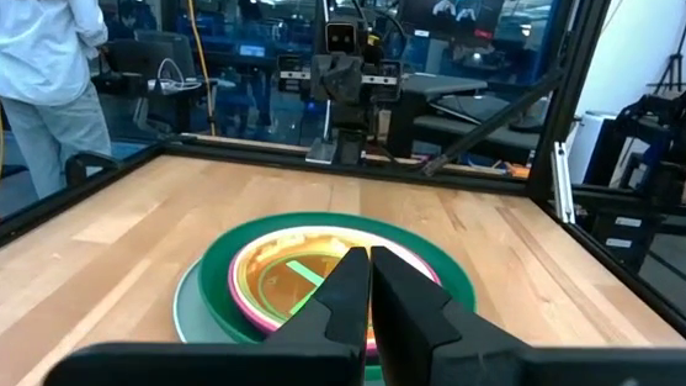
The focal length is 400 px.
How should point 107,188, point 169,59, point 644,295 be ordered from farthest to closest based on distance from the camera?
point 169,59, point 107,188, point 644,295

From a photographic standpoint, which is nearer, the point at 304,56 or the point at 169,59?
the point at 304,56

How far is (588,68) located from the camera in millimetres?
650

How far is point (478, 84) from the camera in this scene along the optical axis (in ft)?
4.407

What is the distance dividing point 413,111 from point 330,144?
1.139ft

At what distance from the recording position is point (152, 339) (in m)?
0.301

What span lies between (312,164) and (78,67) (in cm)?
110.7

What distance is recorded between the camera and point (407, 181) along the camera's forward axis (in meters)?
0.729

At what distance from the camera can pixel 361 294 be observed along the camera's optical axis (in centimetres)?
7.6

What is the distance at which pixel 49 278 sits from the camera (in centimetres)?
35.3

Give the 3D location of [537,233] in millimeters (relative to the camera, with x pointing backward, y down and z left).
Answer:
(-585, 59, -281)

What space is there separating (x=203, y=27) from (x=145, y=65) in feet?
4.562

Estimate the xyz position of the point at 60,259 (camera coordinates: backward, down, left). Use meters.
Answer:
(-0.381, 0.066, 0.279)

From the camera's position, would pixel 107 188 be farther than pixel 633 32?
No

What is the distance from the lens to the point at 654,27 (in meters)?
2.429

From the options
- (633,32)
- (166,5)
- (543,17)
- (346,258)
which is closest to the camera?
(346,258)

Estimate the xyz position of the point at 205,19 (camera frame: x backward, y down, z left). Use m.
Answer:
(-3.133, -1.390, 1.105)

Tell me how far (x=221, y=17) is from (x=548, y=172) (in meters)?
3.088

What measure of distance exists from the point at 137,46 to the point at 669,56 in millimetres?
3084

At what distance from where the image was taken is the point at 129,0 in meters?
2.979

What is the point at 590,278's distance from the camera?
1.566 feet

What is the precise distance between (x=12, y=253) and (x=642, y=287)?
2.218ft

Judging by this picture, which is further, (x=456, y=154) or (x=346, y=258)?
(x=456, y=154)
